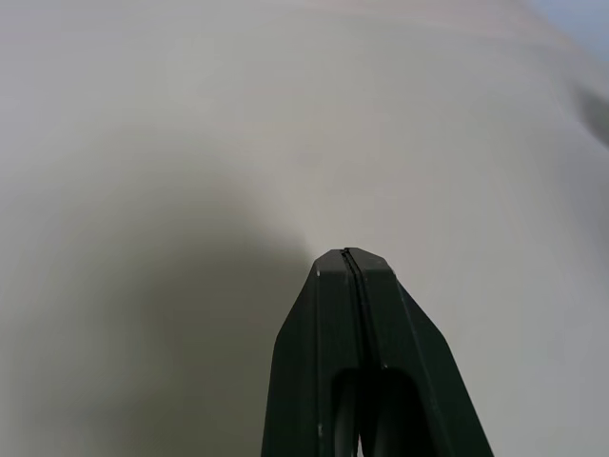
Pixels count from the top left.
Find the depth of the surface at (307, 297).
69 millimeters
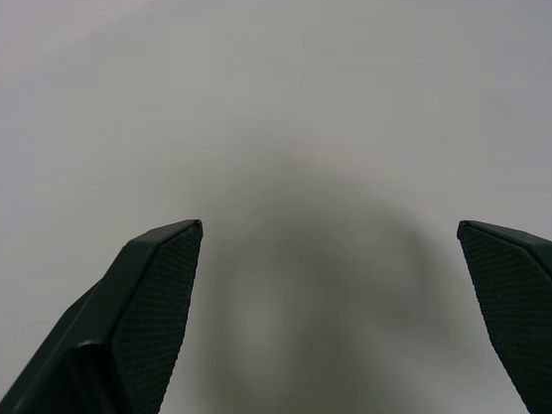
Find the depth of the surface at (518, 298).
74 millimeters
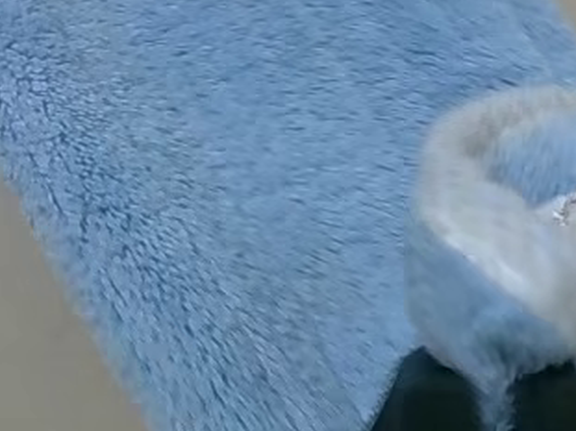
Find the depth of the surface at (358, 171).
127 millimeters
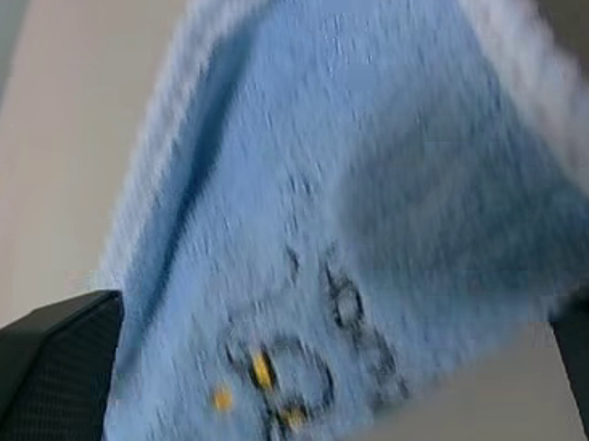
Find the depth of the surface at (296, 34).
129 millimeters
